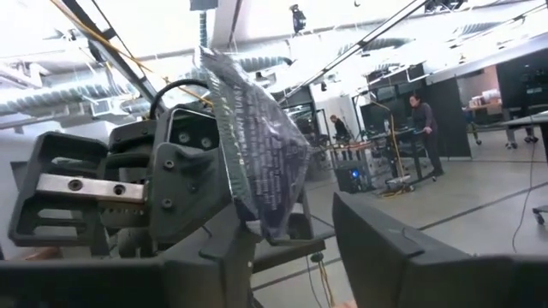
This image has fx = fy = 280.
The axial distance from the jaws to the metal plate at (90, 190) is 0.034 m.
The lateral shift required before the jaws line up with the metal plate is 0.107 m to the left.
